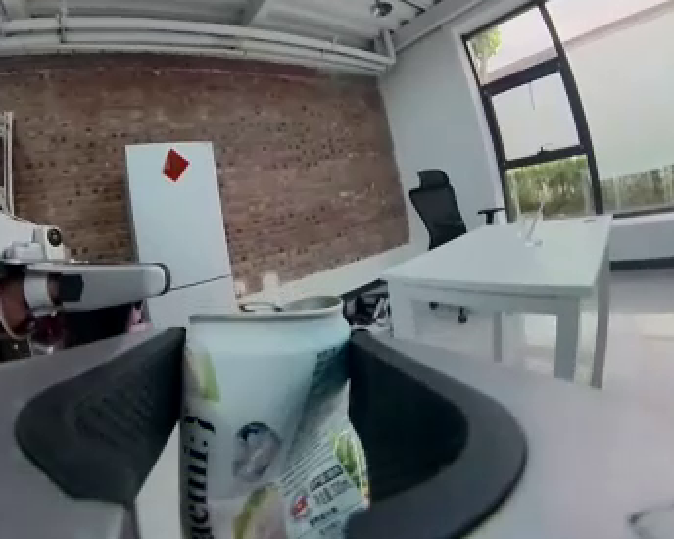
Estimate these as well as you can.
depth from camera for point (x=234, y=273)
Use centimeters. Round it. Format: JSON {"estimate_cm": 234}
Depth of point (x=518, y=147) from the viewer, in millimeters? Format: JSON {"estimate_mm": 2712}
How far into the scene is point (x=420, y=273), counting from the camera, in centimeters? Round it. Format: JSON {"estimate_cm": 94}
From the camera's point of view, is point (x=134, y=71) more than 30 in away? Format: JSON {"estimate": true}
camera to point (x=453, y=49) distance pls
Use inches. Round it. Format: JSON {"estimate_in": 100}
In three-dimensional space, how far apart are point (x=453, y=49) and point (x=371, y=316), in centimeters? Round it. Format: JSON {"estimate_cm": 277}
